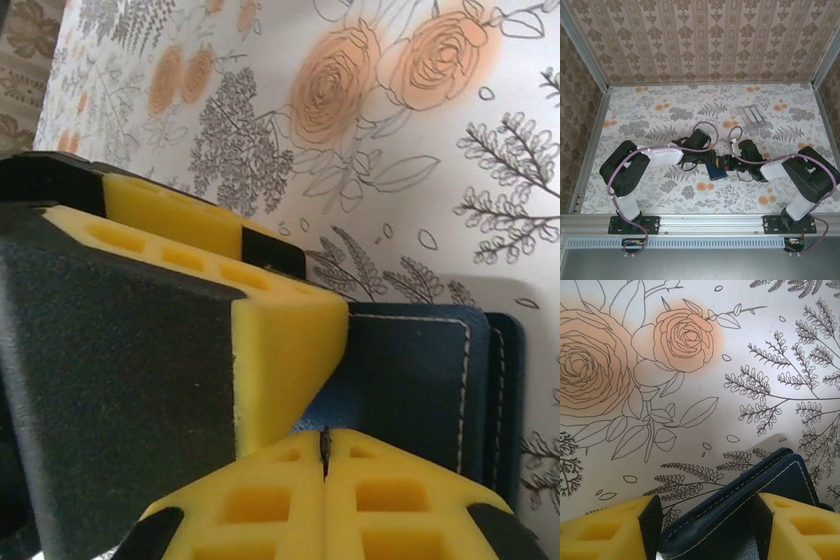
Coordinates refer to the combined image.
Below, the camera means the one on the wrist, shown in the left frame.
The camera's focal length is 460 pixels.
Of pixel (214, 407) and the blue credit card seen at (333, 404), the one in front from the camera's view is pixel (214, 407).
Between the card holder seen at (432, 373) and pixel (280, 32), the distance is 14.8 cm.
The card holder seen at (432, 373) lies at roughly 9.0 cm from the camera.
